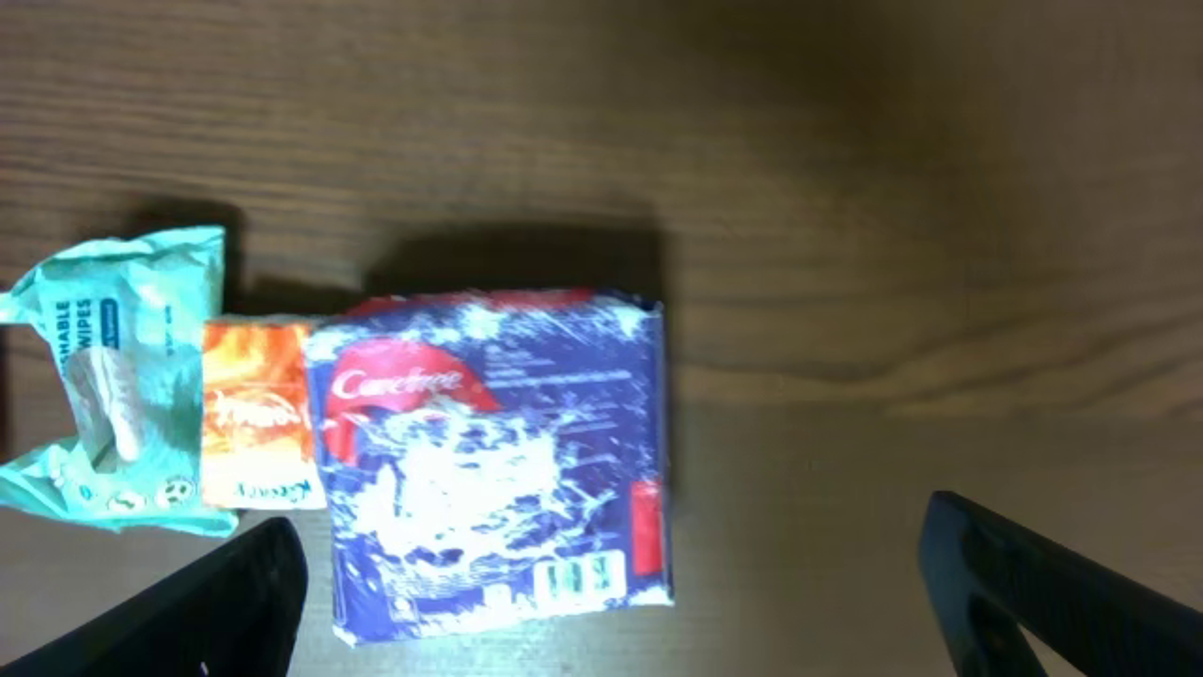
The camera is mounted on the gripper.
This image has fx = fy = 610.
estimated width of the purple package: 11.6 centimeters
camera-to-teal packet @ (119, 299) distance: 21.4 centimeters
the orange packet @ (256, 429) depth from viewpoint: 22.6 centimeters
